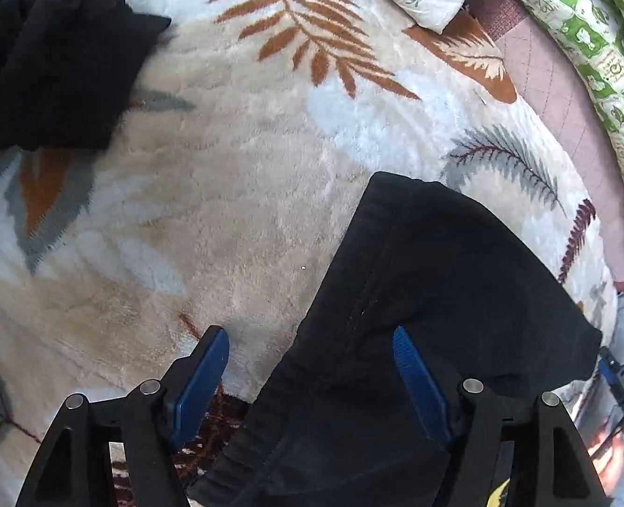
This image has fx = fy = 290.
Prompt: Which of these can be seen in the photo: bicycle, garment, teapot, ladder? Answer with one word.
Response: Garment

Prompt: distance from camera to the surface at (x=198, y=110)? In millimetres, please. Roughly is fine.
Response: Seen from the camera, the surface at (x=198, y=110) lies at a depth of 114 millimeters.

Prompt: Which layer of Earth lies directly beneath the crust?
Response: The mantle

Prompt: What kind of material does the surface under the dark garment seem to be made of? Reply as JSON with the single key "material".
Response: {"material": "soft plush fabric"}

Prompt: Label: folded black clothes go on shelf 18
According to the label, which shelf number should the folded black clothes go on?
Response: They should go on shelf 18.

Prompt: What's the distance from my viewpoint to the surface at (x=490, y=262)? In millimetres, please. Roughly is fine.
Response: The z-distance from the camera to the surface at (x=490, y=262) is 166 millimeters.

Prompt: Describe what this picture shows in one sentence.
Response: A gripper with blue pads on its fingers is held over a black piece of clothing lying on a beige blanket patterned with leaves.

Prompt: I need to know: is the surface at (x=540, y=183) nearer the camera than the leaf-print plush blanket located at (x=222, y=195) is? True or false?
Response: False.

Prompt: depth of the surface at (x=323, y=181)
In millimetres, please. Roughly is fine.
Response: The surface at (x=323, y=181) has a depth from the camera of 137 millimeters.

